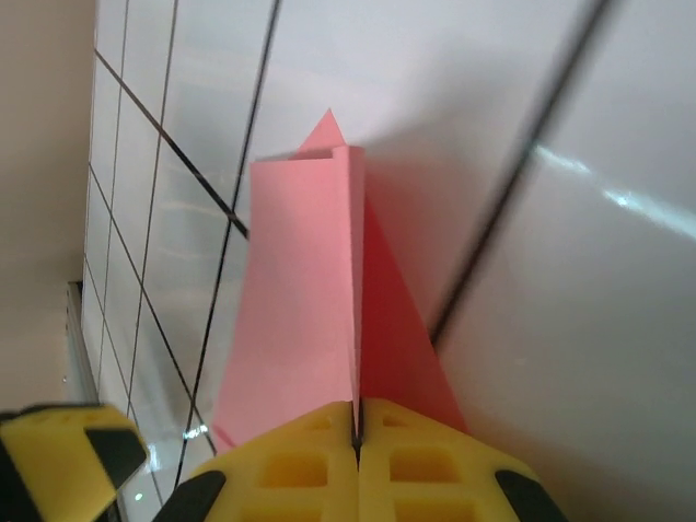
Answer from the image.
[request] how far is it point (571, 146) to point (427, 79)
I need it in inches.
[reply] 1.4 in
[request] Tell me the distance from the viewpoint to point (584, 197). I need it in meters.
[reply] 0.065 m
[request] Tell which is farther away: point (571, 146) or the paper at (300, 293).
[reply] the paper at (300, 293)
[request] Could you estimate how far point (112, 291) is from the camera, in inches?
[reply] 13.7 in
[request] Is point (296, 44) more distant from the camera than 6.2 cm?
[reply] yes
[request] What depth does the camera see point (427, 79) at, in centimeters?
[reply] 8.8 cm
